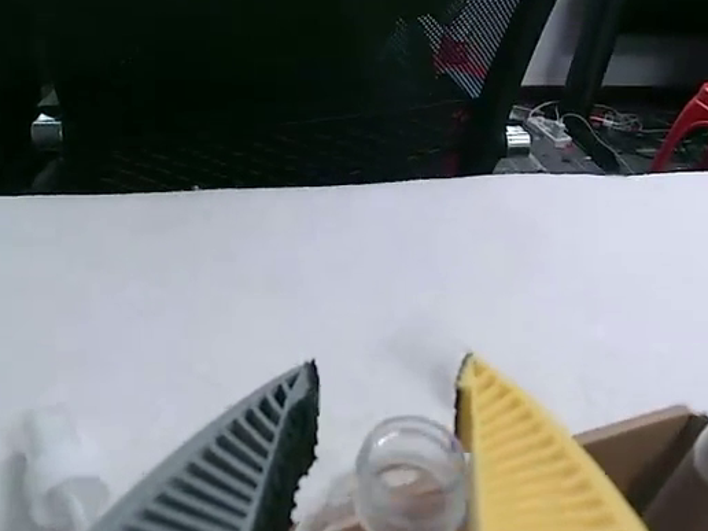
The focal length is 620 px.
(1) Would the spot at pixel (671, 185) be more than 10 inches from the camera in this shot? Yes or no?
Solution: yes
(2) Would the spot at pixel (609, 62) be more than 55 inches from the camera in this shot? Yes or no?
Solution: yes
(3) Would the spot at pixel (308, 217) be more than 30 inches from the camera in this shot? Yes or no?
Solution: no
(4) Would the spot at pixel (640, 262) be more than 9 inches from the camera in this shot? Yes or no?
Solution: yes
(5) Would the spot at pixel (394, 339) be more than 6 inches from the camera in this shot? Yes or no?
Solution: yes
